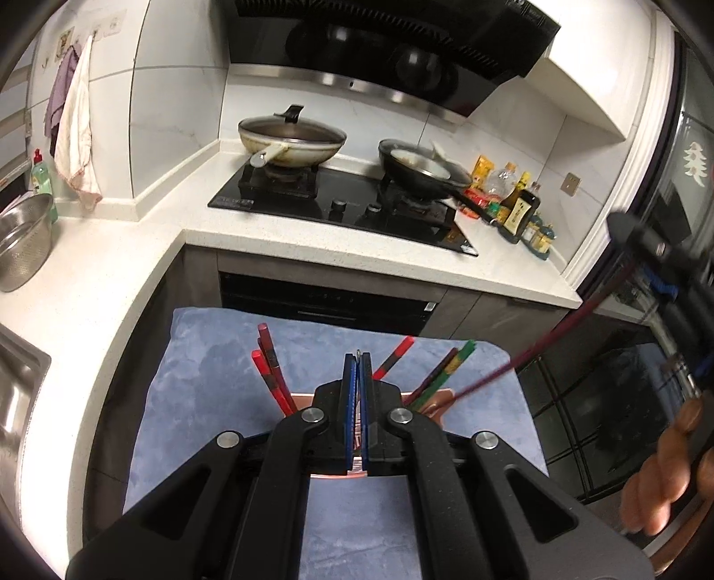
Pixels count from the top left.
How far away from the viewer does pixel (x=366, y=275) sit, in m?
0.654 m
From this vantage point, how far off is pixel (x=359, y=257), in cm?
60.1 cm
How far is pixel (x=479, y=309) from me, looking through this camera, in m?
0.787 m
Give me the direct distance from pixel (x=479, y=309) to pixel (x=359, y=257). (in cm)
43.6 cm
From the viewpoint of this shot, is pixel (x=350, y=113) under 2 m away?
yes
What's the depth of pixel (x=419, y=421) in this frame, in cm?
7.8 cm
